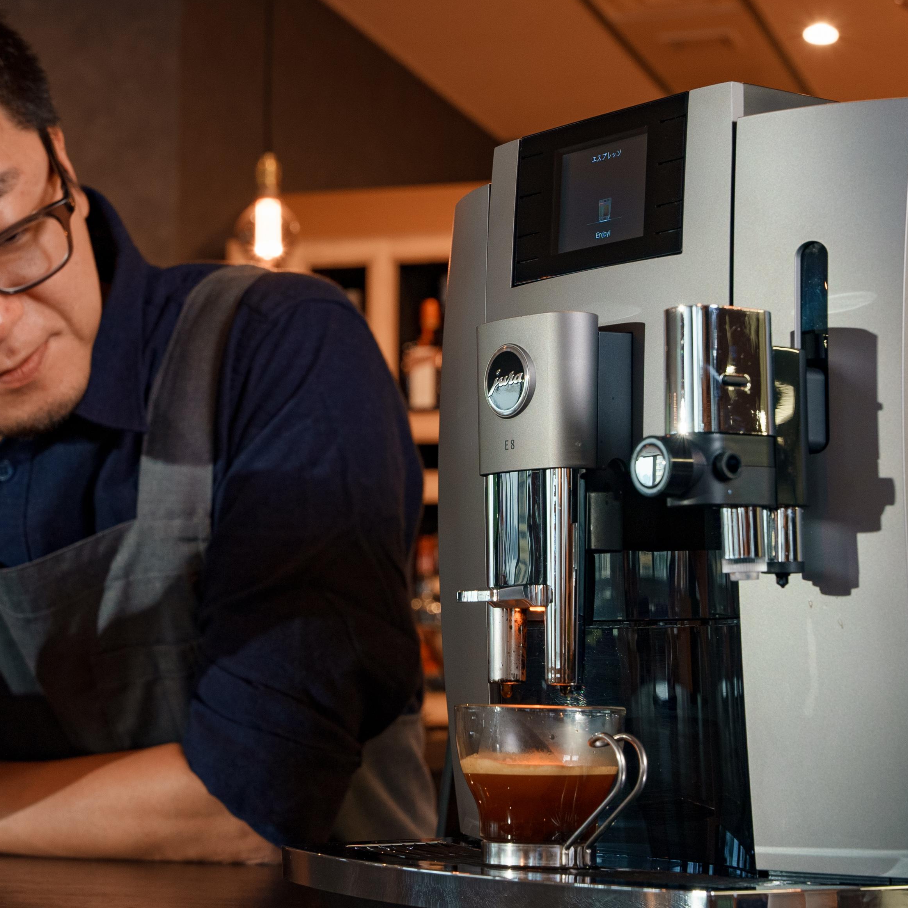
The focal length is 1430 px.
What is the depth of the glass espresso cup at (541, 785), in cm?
64.9
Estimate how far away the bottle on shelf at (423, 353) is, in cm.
349.8
